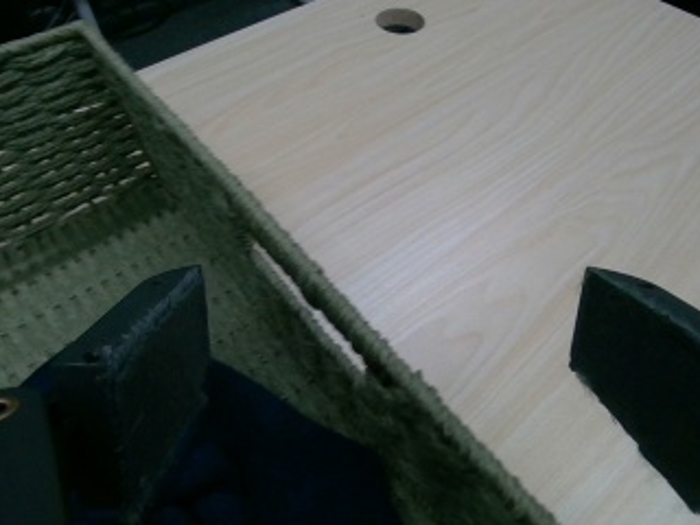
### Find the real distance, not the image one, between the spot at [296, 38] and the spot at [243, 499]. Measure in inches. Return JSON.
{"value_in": 15.8}

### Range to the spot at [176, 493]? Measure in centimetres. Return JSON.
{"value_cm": 21.2}

